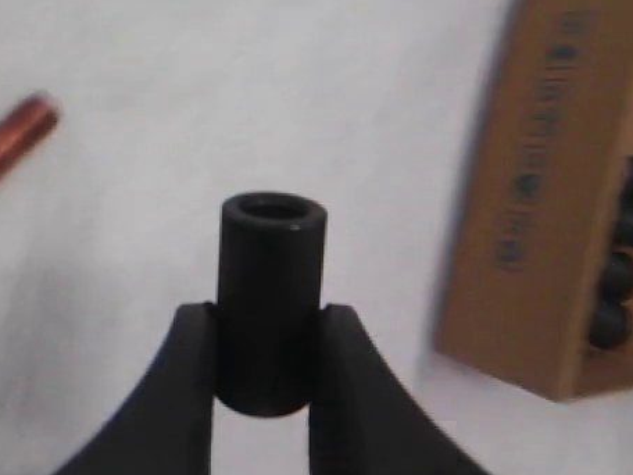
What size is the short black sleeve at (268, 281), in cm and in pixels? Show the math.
Physical size ~ 3.7 cm
Edges: (259, 417), (275, 191)
Apparent size = sqrt((275 - 259)**2 + (417 - 191)**2) = 227 px
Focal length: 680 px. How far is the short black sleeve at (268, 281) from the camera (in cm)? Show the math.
Distance = focal length * physical size / apparent size = 680 * 3.7 / 227 = 11.1 cm
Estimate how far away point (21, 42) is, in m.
0.140
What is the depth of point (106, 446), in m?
0.079
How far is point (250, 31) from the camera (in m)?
0.166
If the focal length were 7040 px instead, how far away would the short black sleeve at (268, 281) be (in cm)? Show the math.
Distance = focal length * physical size / apparent size = 7040 * 3.7 / 227 = 114.7 cm
